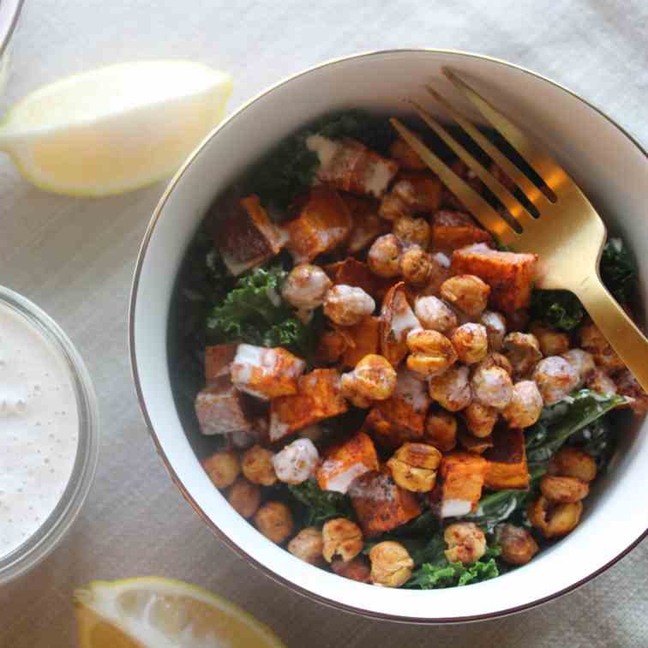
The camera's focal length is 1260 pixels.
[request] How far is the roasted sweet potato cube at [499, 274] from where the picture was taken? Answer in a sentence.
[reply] The range from the camera to the roasted sweet potato cube at [499, 274] is 29.9 cm.
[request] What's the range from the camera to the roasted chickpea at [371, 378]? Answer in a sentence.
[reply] The roasted chickpea at [371, 378] is at a depth of 29.2 cm.
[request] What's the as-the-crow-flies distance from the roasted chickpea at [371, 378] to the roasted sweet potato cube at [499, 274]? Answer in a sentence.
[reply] The Euclidean distance from the roasted chickpea at [371, 378] to the roasted sweet potato cube at [499, 274] measures 4.0 cm.
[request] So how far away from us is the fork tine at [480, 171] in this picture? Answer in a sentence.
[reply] As far as I can tell, the fork tine at [480, 171] is 31.0 cm from the camera.
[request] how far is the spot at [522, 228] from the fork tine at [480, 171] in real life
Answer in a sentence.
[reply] The spot at [522, 228] lies at a distance from the fork tine at [480, 171] of about 1.7 cm.
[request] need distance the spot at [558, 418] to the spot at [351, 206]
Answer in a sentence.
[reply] The distance separating the spot at [558, 418] and the spot at [351, 206] is roughly 7.4 cm.
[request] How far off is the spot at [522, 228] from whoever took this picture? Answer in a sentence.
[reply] The camera is separated from the spot at [522, 228] by 30.9 cm.
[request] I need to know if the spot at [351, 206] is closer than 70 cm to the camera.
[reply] Yes
